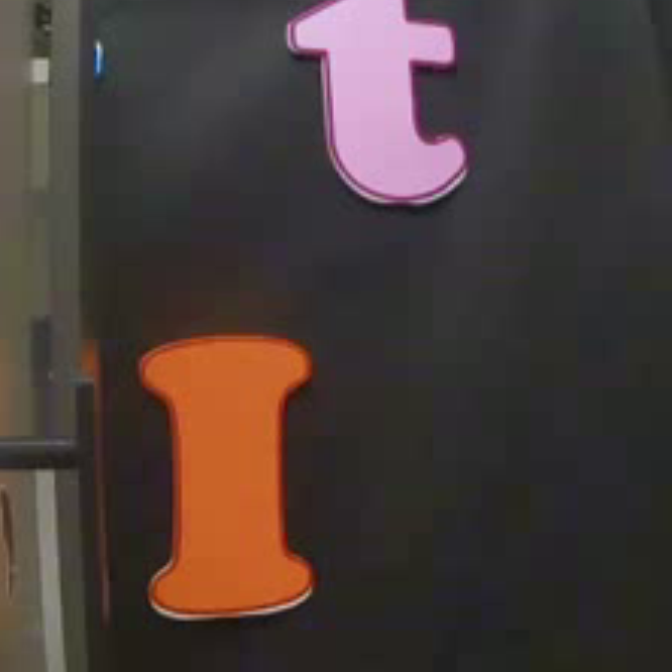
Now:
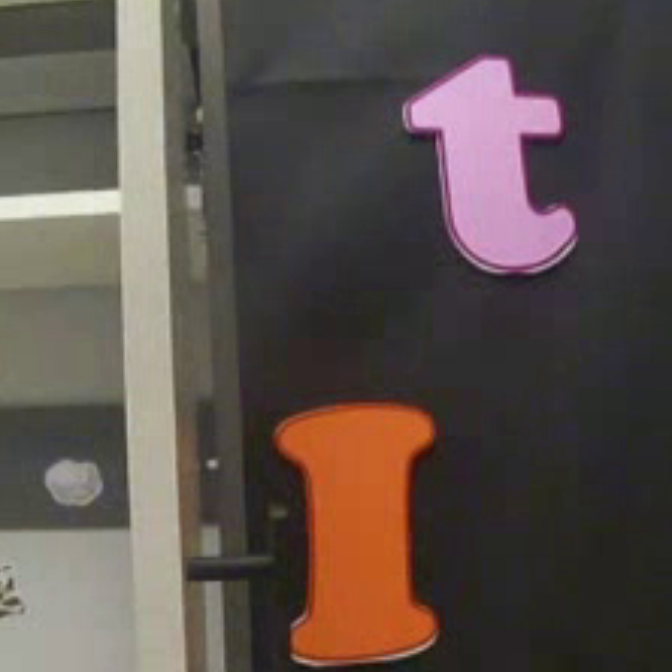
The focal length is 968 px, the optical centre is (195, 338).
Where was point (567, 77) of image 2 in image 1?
[463, 6]
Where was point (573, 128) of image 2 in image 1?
[467, 58]
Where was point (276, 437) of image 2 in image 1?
[141, 368]
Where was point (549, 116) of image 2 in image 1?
[441, 44]
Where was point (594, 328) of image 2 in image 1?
[483, 266]
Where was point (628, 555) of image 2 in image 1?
[514, 506]
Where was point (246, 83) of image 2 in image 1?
out of view
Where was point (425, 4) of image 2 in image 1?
out of view
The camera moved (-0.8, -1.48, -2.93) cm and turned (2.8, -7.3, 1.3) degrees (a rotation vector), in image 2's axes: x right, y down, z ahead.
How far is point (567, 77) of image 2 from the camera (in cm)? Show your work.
Same point in image 1: (463, 6)
Lens distortion: too large to triangulate
Depth by eye: about 44.0 cm
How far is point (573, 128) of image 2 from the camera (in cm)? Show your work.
Same point in image 1: (467, 58)
Lens distortion: too large to triangulate
Depth by eye: about 43.4 cm
